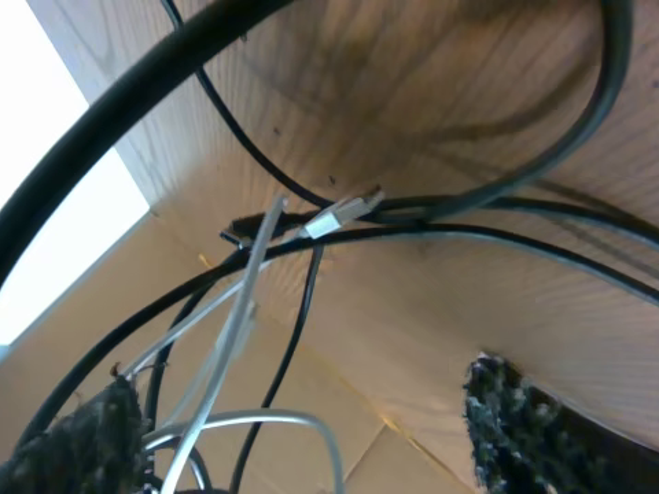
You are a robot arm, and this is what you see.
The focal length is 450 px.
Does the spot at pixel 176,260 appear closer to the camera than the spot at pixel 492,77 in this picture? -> no
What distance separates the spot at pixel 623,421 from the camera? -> 241 mm
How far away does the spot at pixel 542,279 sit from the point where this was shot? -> 190 mm
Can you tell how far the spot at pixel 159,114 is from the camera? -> 354 mm
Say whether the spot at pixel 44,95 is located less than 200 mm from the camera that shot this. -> no
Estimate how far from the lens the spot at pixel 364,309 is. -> 398 mm
